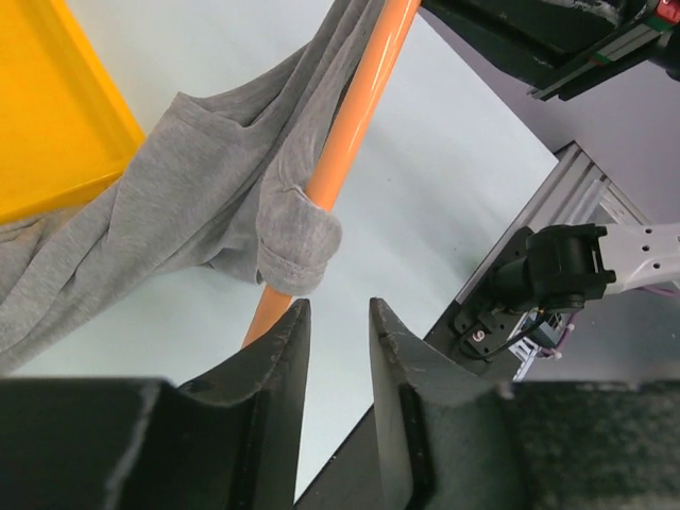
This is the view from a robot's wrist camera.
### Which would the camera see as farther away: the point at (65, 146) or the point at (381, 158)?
It would be the point at (381, 158).

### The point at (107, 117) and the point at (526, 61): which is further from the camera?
I think the point at (107, 117).

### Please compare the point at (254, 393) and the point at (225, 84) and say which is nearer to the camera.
The point at (254, 393), I think.

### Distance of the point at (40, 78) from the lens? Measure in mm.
Estimated at 432 millimetres.

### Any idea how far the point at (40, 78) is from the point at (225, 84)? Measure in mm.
I get 190 millimetres.

